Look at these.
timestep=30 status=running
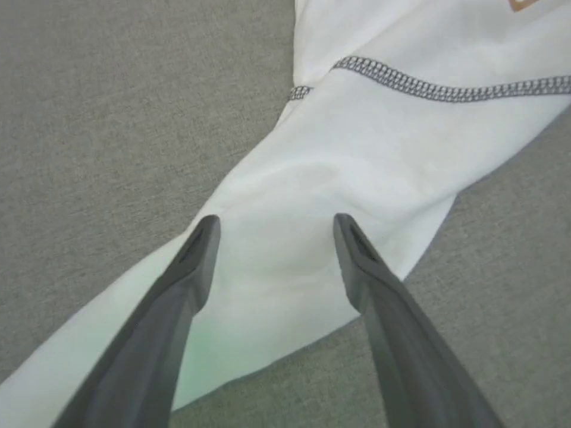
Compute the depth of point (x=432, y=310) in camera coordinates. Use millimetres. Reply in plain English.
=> Depth: 125 mm.
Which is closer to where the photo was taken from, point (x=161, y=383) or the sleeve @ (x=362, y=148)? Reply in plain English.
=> That would be point (x=161, y=383).
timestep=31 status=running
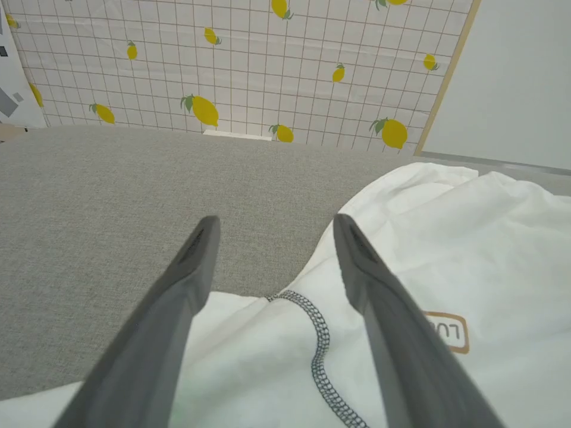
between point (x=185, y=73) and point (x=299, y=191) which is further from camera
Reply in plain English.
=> Point (x=185, y=73) is more distant.
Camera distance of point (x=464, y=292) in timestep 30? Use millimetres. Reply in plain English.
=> Estimated at 126 mm.
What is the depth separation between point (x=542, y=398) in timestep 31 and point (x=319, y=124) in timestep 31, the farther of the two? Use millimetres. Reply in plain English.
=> 732 mm more distance.
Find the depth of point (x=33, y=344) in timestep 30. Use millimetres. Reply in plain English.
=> It's 117 mm away.
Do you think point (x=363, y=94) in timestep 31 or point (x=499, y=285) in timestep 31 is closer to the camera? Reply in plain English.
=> Point (x=499, y=285) in timestep 31 is the nearer one.
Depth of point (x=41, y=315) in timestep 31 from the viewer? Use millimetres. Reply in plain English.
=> 175 mm from the camera.
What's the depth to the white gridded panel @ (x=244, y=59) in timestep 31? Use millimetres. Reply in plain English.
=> It's roughly 793 mm from the lens.
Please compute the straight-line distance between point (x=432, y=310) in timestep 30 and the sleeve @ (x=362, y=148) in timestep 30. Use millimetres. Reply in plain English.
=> I'd say 74 mm.
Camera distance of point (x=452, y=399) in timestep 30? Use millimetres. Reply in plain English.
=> That's 53 mm.
